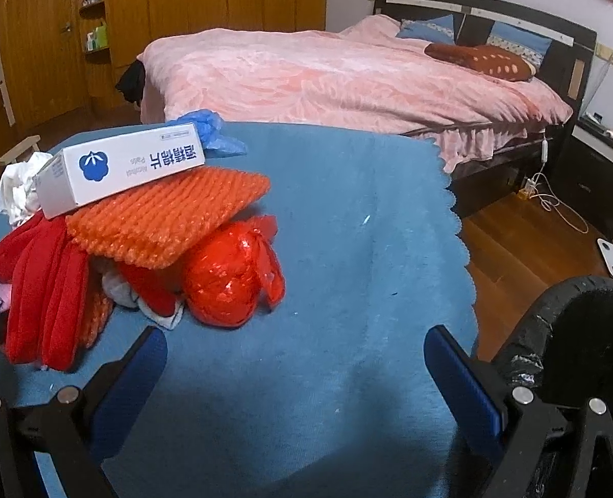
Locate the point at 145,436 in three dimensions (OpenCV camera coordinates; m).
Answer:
(-0.076, 0.090, 0.115)

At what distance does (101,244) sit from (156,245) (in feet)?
0.099

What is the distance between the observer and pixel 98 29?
1.851m

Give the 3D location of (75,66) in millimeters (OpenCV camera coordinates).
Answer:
(-2350, -1875, 2132)

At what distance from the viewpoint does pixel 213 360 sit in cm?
15.2

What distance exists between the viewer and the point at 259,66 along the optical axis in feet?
1.895

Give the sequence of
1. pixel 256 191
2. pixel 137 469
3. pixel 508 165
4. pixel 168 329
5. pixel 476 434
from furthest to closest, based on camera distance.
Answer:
pixel 508 165 > pixel 256 191 > pixel 168 329 > pixel 137 469 > pixel 476 434

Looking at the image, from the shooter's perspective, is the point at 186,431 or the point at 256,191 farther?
the point at 256,191

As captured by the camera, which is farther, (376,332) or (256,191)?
(256,191)

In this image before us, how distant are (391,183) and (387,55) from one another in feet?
3.316

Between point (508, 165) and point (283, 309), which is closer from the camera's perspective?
point (283, 309)

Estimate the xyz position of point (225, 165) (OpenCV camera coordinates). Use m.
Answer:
(-0.083, -0.086, 0.308)

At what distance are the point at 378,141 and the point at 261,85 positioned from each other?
0.317 metres

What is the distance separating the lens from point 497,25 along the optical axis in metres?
1.338

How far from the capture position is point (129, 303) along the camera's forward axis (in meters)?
0.159

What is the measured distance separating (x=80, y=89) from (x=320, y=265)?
359.1 centimetres

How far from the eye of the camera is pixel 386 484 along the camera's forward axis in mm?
105

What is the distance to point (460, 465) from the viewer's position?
10.4cm

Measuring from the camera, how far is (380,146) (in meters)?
0.361

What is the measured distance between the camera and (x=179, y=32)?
2.234m

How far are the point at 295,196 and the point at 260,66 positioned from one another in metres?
0.468

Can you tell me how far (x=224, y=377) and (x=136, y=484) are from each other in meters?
0.074

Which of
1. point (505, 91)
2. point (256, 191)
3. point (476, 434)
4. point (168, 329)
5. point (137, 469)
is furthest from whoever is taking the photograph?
point (505, 91)
